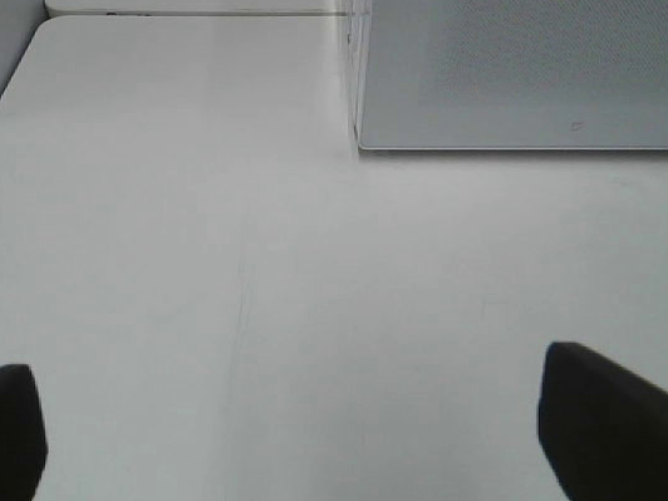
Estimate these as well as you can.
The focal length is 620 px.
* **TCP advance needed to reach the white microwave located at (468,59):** 0.392 meters
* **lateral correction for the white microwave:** right
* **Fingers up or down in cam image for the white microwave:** up
